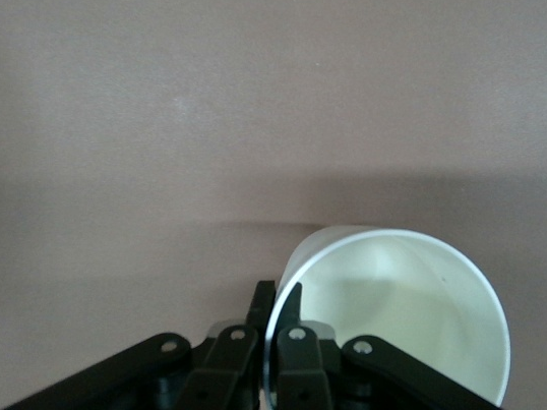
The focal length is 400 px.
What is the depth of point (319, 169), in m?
0.210
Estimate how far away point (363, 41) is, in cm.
20.7
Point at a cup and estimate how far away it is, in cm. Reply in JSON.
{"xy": [402, 287], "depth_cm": 19.8}
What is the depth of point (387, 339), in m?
0.196
